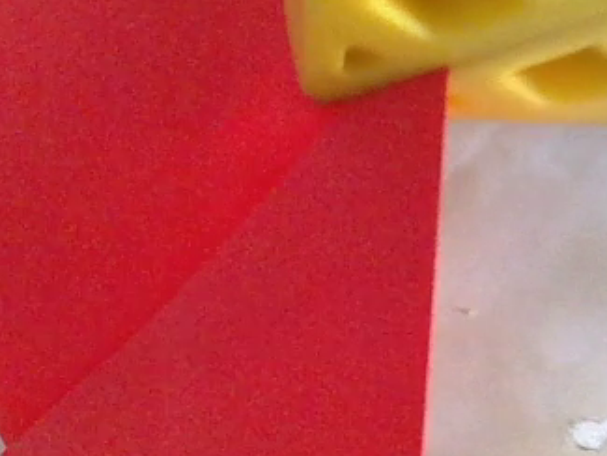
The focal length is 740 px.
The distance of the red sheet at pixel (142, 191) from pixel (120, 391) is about 3.5cm.
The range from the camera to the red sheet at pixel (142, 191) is 13.0cm.
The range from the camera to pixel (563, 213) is 13.2cm.
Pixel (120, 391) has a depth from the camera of 11.9cm.
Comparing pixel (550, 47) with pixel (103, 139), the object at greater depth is pixel (103, 139).
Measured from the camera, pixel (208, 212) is 12.8cm away.
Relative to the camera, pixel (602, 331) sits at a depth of 12.5cm.
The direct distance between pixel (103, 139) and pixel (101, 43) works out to 1.7cm.
